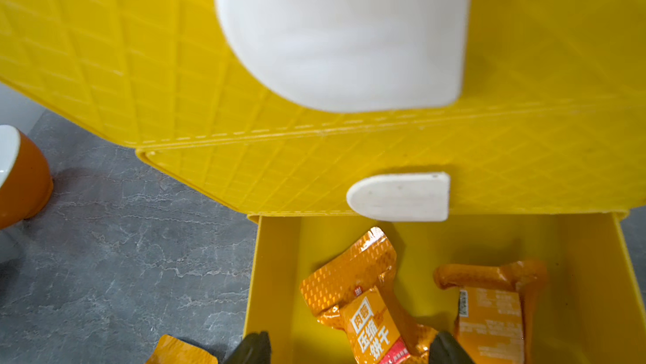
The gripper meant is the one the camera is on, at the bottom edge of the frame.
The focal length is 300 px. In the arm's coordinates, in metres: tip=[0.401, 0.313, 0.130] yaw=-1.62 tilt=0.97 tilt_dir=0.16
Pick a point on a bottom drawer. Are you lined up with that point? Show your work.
Bottom drawer: pixel (592, 339)
Spot straight below the gripper: (394, 345)
Offset right in the image ≈ 0.103 m
Offset up in the image ≈ 0.003 m
Image right, in the arm's axes = (cos(yaw), sin(yaw)) = (cos(-1.62), sin(-1.62)) = (-0.049, -0.999)
Image up, in the arm's axes = (-sin(yaw), cos(yaw)) = (0.999, -0.049)
Move = offset right × image right + offset up × image up = 0.103 × (-0.049, -0.999) + 0.003 × (0.999, -0.049) = (-0.002, -0.103) m
New position = tip + move = (0.401, 0.313) + (-0.002, -0.103) = (0.399, 0.210) m
Distance to move = √((-0.002)² + (-0.103)²) = 0.103 m
Lined up (within 0.02 m)? 0.103 ≥ 0.02, so no
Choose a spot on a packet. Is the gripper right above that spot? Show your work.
Packet: pixel (349, 294)
Spot straight below the gripper: (394, 345)
Offset right in the image ≈ -0.030 m
Offset up in the image ≈ 0.029 m
Image right, in the arm's axes = (cos(yaw), sin(yaw)) = (cos(-1.62), sin(-1.62)) = (-0.049, -0.999)
Image up, in the arm's axes = (-sin(yaw), cos(yaw)) = (0.999, -0.049)
Move = offset right × image right + offset up × image up = -0.030 × (-0.049, -0.999) + 0.029 × (0.999, -0.049) = (0.030, 0.029) m
New position = tip + move = (0.401, 0.313) + (0.030, 0.029) = (0.431, 0.342) m
Distance to move = √(0.030² + 0.029²) = 0.042 m
Lined up (within 0.02 m)? 0.042 ≥ 0.02, so no
